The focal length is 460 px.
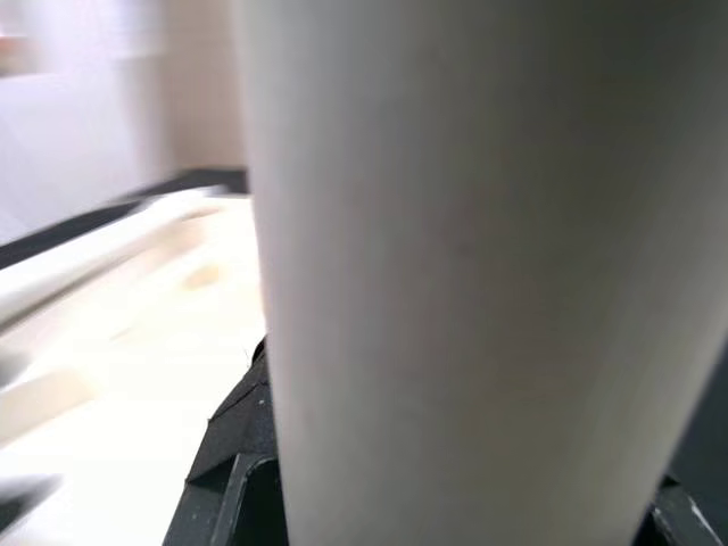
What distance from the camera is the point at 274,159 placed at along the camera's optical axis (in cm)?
4.7

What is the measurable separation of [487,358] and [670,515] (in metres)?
0.040

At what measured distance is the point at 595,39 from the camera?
0.119 feet

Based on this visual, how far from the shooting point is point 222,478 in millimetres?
62

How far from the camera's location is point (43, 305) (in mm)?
343

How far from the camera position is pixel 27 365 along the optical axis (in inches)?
11.03

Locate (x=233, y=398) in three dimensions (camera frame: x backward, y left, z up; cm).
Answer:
(-8.0, 2.3, -2.3)

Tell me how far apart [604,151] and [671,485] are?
54mm

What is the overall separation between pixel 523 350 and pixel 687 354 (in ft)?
0.064

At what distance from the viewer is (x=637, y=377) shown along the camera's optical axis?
0.049 metres

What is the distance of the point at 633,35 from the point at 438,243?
2.3cm

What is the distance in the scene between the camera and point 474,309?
4.5 centimetres

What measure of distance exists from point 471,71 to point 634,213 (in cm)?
1.9

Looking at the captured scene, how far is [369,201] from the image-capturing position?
0.043 m

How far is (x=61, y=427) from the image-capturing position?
0.240 meters

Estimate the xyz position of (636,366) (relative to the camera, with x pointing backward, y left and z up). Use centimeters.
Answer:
(-4.8, -2.9, -1.0)

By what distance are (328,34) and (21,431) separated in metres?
0.285

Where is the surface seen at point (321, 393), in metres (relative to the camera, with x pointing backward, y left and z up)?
(-0.054, 0.005, -0.015)
